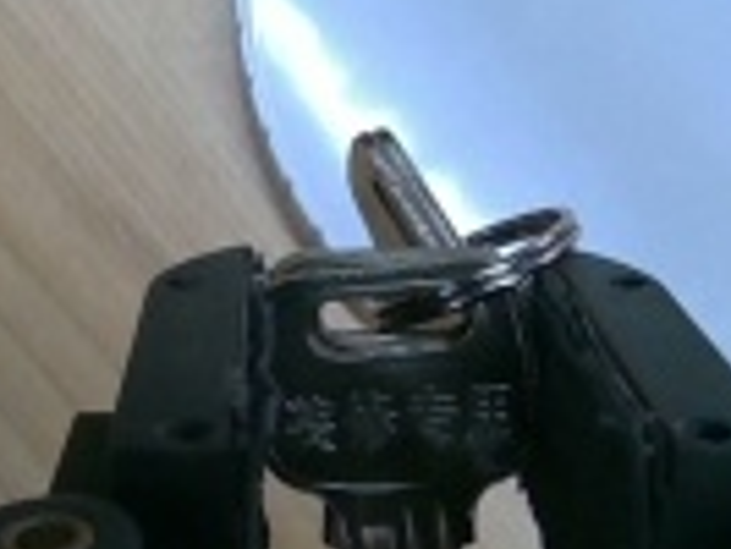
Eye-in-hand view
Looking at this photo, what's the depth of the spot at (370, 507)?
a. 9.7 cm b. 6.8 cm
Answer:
a
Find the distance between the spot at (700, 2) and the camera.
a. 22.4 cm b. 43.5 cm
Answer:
a
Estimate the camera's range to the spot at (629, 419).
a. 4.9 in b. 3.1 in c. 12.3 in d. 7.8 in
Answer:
b
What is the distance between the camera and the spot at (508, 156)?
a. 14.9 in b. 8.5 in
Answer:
b
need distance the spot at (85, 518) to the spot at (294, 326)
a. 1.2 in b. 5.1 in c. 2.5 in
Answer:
a
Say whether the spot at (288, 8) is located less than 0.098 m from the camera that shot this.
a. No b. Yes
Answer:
a
